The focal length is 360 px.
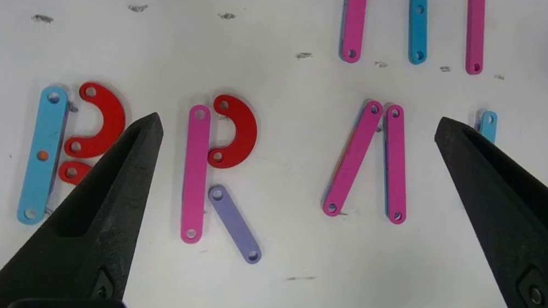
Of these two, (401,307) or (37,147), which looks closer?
(37,147)

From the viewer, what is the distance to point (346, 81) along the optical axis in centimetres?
37.5

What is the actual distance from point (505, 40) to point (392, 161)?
0.702 ft

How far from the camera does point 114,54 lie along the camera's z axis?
1.043ft

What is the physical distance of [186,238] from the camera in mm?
335

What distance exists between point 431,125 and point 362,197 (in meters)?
0.116

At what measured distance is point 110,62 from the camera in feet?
1.043

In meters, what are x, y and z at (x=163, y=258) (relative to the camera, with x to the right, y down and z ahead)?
(-0.106, 0.100, 0.343)

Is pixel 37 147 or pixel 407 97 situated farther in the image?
pixel 407 97

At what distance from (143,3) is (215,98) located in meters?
0.109

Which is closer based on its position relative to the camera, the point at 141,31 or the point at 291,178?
the point at 141,31

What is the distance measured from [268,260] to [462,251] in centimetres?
24.0

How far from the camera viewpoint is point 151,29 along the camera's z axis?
12.77 inches

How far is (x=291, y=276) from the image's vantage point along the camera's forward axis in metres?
0.377

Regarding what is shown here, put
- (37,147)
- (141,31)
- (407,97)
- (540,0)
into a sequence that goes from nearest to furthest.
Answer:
(37,147) → (141,31) → (407,97) → (540,0)

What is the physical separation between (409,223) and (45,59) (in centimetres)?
40.3

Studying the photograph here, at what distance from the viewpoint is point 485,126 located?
411 millimetres

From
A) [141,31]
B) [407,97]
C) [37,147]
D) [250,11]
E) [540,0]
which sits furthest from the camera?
[540,0]

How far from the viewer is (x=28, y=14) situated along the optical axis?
29.9 centimetres

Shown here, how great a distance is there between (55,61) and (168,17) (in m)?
0.106

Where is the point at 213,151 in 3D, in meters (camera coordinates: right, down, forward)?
(-0.057, -0.003, 0.341)

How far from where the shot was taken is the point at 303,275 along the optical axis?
38.0 centimetres

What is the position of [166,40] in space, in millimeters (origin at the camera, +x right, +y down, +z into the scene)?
(-101, -107, 328)
